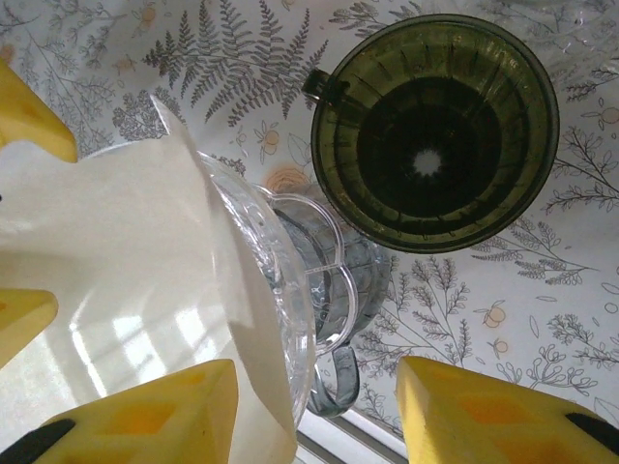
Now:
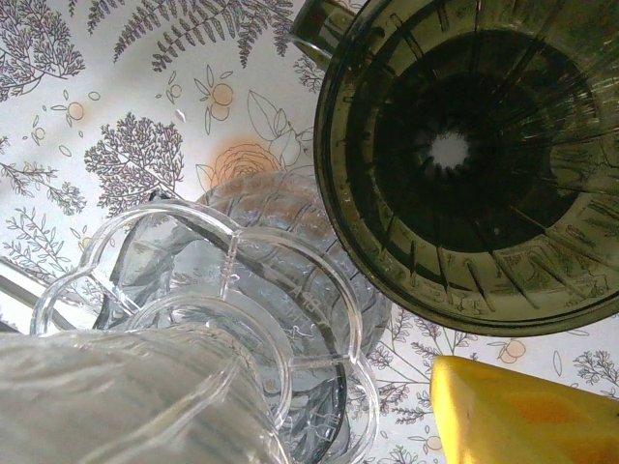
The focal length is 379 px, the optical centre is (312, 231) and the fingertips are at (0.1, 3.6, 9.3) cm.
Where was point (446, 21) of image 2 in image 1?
[388, 74]
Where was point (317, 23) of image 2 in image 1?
[315, 84]
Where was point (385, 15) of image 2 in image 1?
[347, 73]
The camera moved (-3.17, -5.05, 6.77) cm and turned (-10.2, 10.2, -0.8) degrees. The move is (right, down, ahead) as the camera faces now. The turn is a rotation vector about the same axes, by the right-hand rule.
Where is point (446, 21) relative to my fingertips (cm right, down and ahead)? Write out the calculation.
In image 1: (388, 74)
Lens distortion: small
With the camera's turn undone = (388, 74) rotated by (10.2, -10.2, 0.8) degrees = (326, -7)
Parallax in x = 326 - 446 = -120 px
Pixels from centre = 326 - 312 = 14 px
Depth = (focal length * move right - pixels from centre * move ahead) / parallax = (379 * (-3.17) - 14 * 6.77) / (-120) = (-1201.43 - 94.78) / (-120) = -1296.21 / (-120) = 10.8 cm
Right of the camera = (x - centre x) * depth / focal length = (446 - 312) * 10.8 / 379 = 3.8 cm
Down from the camera = (y - centre y) * depth / focal length = (21 - 231) * 10.8 / 379 = -6.0 cm
From the fingertips = (right, down, depth) - fingertips = (3.8, -6.0, 10.8) - (0.1, 3.6, 9.3) = (3.7, -9.6, 1.5) cm
Between the fingers? no
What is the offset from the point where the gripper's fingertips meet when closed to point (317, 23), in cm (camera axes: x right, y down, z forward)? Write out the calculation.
In image 1: (315, 84)
Lens distortion: small
With the camera's turn undone = (315, 84) rotated by (10.2, -10.2, 0.8) degrees = (247, -4)
Parallax in x = 247 - 317 = -70 px
Pixels from centre = 247 - 312 = -65 px
Depth = (focal length * move right - pixels from centre * move ahead) / parallax = (379 * (-3.17) - (-65) * 6.77) / (-70) = (-1201.43 - (-440.05)) / (-70) = -761.38 / (-70) = 10.9 cm
Right of the camera = (x - centre x) * depth / focal length = (317 - 312) * 10.9 / 379 = 0.1 cm
Down from the camera = (y - centre y) * depth / focal length = (23 - 231) * 10.9 / 379 = -6.0 cm
From the fingertips = (right, down, depth) - fingertips = (0.1, -6.0, 10.9) - (0.1, 3.6, 9.3) = (0.0, -9.6, 1.6) cm
Between the fingers? no
